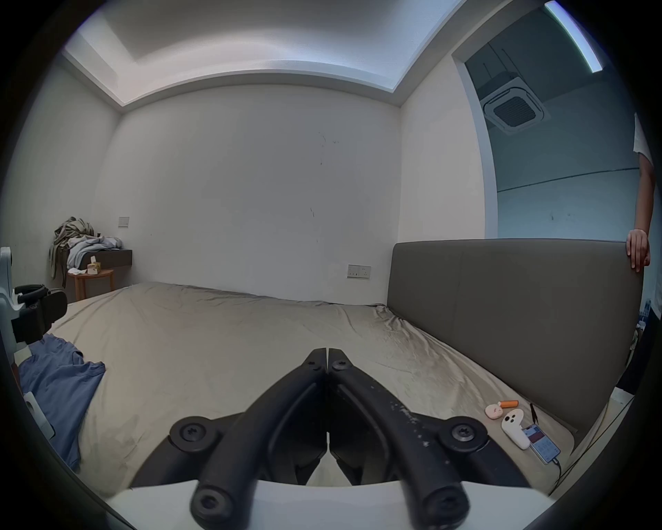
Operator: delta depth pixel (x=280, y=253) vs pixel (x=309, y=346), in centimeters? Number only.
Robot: 63
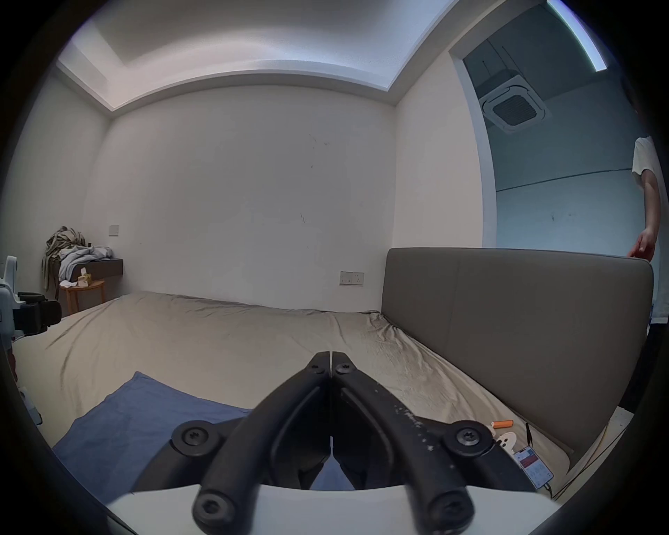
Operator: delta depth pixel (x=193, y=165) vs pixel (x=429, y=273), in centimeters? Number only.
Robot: 23
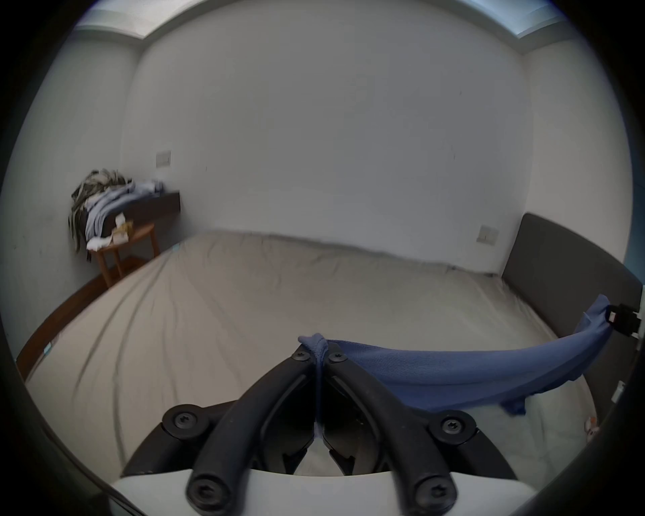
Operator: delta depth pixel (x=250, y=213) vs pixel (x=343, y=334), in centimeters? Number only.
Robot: 55
